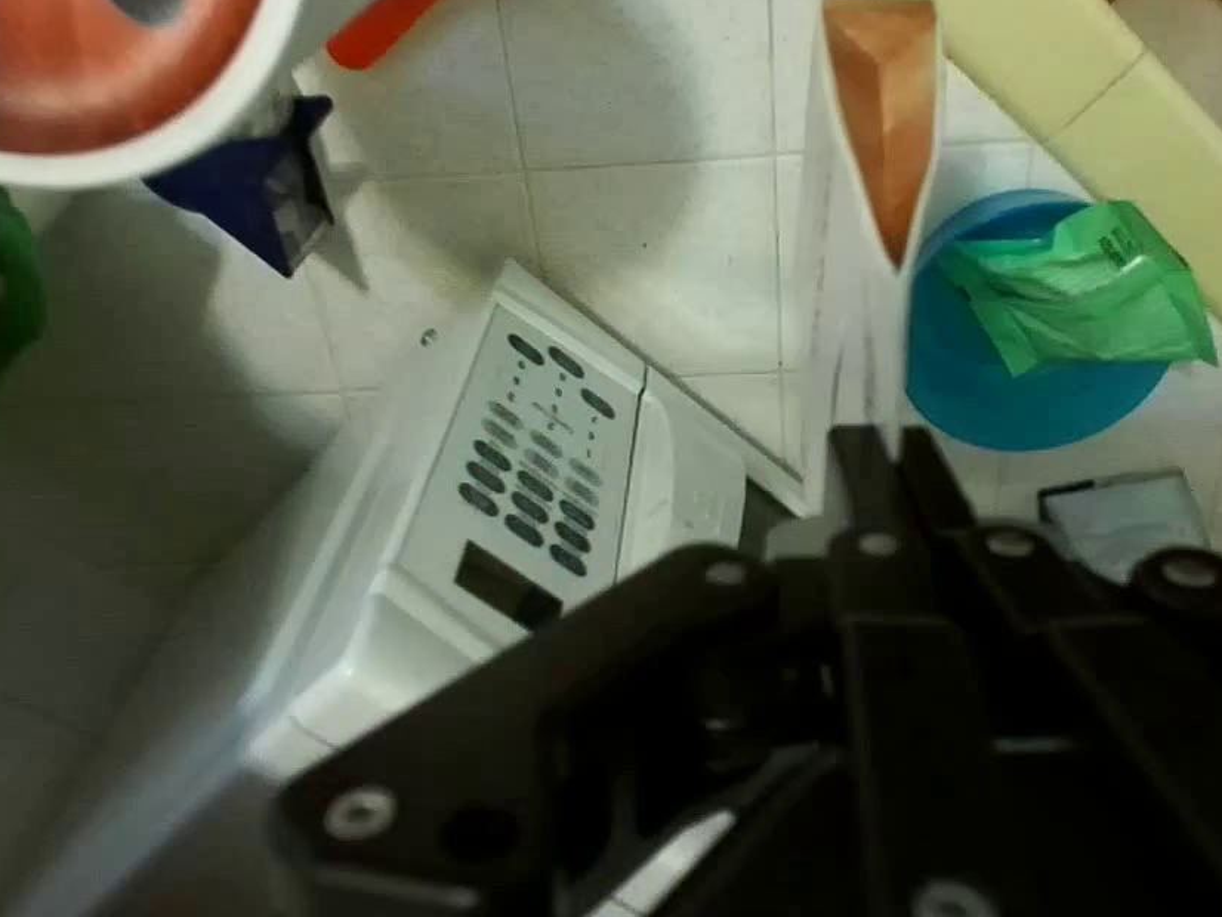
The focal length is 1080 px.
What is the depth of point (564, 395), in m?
0.430
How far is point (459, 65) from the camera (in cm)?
44.6
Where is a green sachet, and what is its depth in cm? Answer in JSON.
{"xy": [1080, 293], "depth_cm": 43.8}
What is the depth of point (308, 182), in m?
0.469
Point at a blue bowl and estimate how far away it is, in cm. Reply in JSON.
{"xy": [1028, 411], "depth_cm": 49.3}
